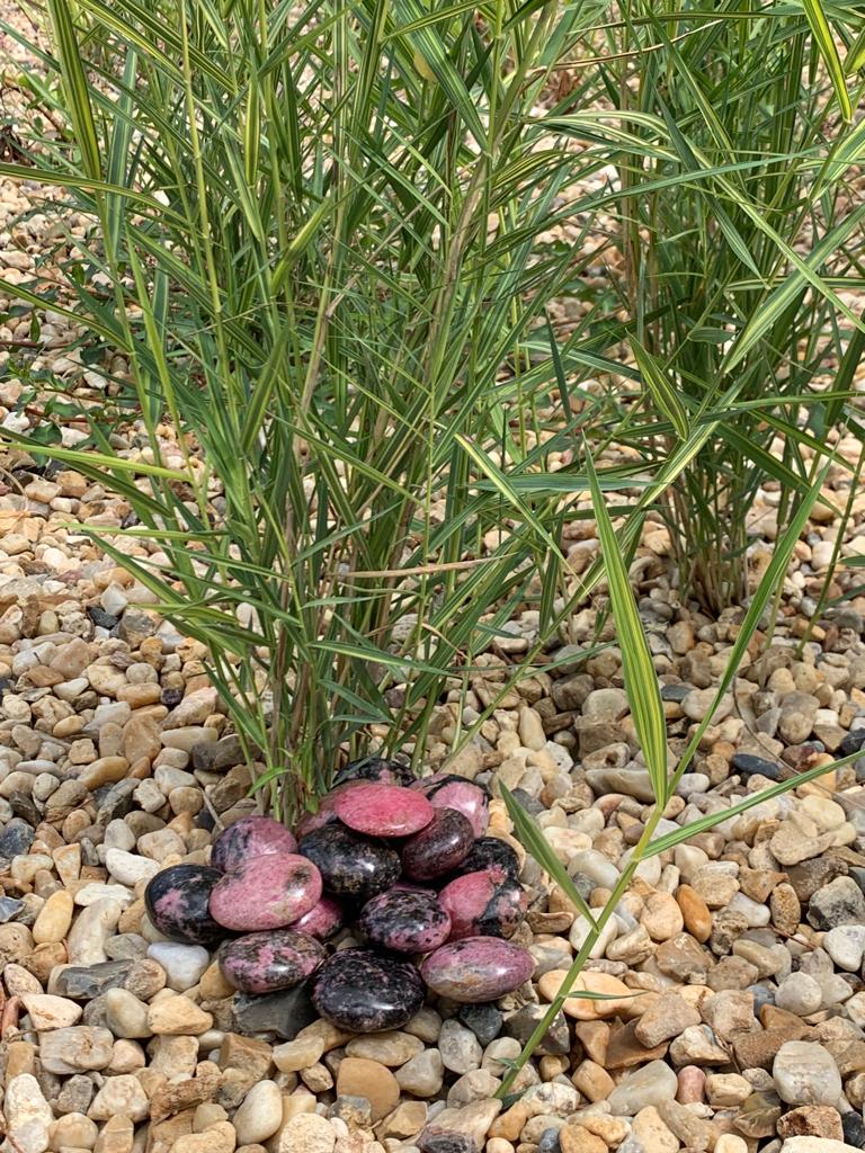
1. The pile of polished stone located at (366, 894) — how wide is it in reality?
200 millimeters.
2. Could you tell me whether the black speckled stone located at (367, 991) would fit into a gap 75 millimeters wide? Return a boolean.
True
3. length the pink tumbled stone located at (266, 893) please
61 millimeters.
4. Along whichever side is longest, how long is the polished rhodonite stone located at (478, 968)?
58 millimeters.
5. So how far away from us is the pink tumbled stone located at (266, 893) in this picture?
1116 millimeters.
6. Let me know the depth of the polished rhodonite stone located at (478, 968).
1089 millimeters.
